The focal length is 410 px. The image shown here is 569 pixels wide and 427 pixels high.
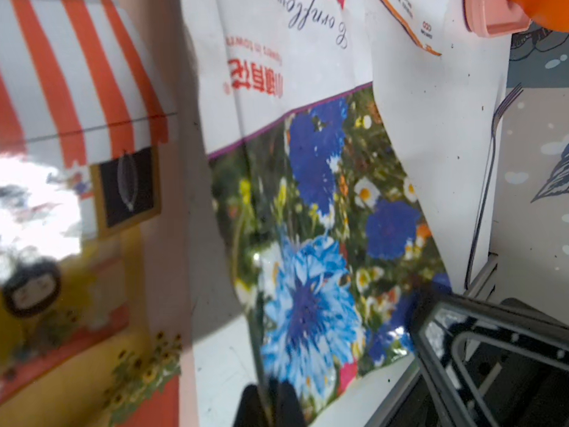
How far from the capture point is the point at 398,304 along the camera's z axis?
14.2 centimetres

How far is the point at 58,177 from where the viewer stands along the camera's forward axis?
7.6 cm

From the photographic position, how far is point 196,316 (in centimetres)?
11.8

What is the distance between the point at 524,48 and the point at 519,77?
35mm

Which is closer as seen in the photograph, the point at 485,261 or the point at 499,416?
the point at 499,416

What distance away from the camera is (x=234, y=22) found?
9.4 centimetres

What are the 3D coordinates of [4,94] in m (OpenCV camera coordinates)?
(-0.046, -0.018, 0.065)

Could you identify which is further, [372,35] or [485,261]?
[485,261]

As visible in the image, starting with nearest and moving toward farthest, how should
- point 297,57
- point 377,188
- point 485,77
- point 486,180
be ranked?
1. point 297,57
2. point 377,188
3. point 485,77
4. point 486,180

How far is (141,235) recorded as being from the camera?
96 millimetres

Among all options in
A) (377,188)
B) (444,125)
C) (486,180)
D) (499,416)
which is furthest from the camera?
(486,180)

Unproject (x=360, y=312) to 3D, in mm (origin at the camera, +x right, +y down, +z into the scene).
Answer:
(23, 28, 134)

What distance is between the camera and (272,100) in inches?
4.13

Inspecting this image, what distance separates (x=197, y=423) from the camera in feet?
0.416

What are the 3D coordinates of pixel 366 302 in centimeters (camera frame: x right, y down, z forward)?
(2.6, 2.6, 13.6)

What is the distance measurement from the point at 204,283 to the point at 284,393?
0.128ft

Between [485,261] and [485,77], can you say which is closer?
[485,77]

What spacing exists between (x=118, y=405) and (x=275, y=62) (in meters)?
0.088

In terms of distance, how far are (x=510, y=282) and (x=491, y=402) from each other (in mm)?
496

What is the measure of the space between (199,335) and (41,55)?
0.264 ft

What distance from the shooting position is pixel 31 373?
0.264 ft

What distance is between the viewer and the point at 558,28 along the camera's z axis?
1.276 ft

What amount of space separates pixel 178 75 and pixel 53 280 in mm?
50
